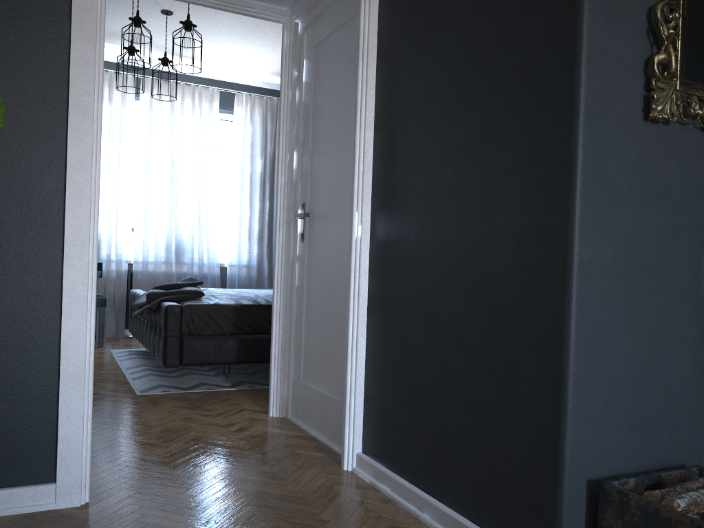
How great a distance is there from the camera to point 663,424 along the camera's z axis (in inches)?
66.4

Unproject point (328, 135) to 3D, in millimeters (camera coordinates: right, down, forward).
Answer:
(-113, -678, 2996)

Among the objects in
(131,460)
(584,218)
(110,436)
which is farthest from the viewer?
(110,436)

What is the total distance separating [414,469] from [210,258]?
5001 millimetres

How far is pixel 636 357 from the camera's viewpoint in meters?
1.63

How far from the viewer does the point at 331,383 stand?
2.89 meters

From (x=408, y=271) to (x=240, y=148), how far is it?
513 centimetres

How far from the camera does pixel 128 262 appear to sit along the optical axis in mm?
6481

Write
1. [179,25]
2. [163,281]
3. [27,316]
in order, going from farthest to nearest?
[163,281]
[179,25]
[27,316]

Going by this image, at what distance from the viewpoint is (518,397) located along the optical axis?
1.69m

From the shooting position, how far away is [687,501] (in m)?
1.36

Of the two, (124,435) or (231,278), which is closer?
(124,435)

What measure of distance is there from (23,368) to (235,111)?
5.36 metres

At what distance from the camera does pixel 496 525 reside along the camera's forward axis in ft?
5.76

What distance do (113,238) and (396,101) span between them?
485cm

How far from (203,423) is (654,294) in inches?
91.2

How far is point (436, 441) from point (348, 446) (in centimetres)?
59

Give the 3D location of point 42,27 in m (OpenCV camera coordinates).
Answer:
(-1.01, -0.81, 2.00)

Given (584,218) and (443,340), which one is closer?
(584,218)

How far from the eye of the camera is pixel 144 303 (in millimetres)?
4276

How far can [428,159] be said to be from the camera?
2.13 m

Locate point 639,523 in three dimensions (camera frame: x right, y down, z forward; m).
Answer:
(0.67, 0.58, 1.42)
